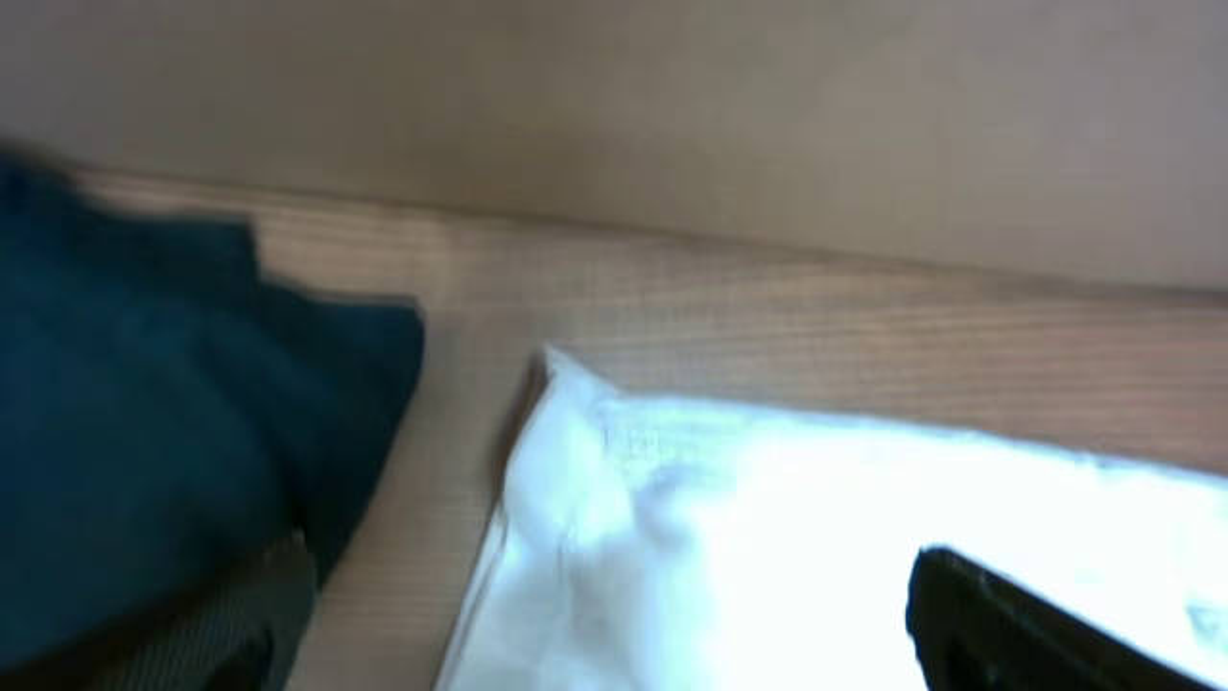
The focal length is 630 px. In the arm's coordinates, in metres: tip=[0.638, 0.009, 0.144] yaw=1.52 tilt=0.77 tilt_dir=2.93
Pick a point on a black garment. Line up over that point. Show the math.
Black garment: pixel (206, 394)
Going straight down, the gripper lands at: (553, 551)
Offset right in the image: about -0.125 m
Offset up in the image: about 0.051 m
Image right, in the arm's axes = (cos(yaw), sin(yaw)) = (cos(1.52), sin(1.52)) = (0.051, 0.999)
Image up, in the arm's axes = (-sin(yaw), cos(yaw)) = (-0.999, 0.051)
Move = offset right * image right + offset up * image up = -0.125 * (0.051, 0.999) + 0.051 * (-0.999, 0.051) = (-0.057, -0.122) m
New position = tip + move = (0.638, 0.009) + (-0.057, -0.122) = (0.581, -0.113) m
Distance to move = sqrt((-0.057)^2 + (-0.122)^2) = 0.135 m
Already lined up (within 0.02 m)? 0.135 >= 0.02, so no
